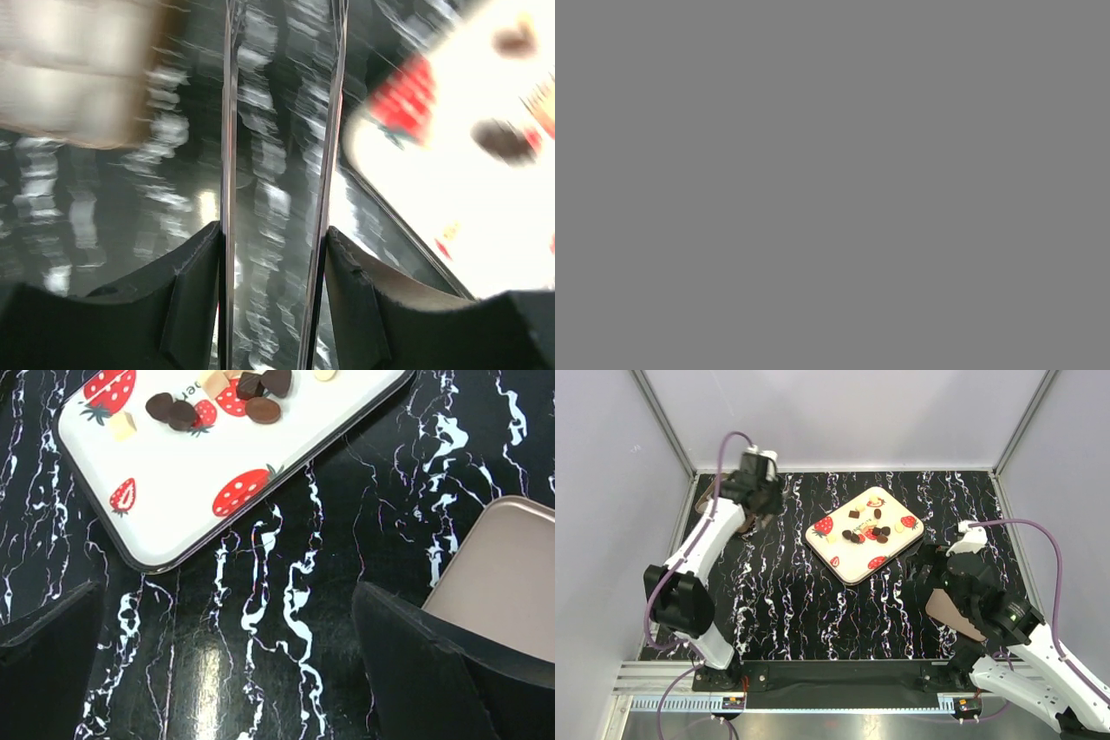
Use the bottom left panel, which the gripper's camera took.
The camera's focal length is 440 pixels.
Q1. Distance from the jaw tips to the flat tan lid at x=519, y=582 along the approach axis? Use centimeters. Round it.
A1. 11 cm

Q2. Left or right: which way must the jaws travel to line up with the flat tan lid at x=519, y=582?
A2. Right

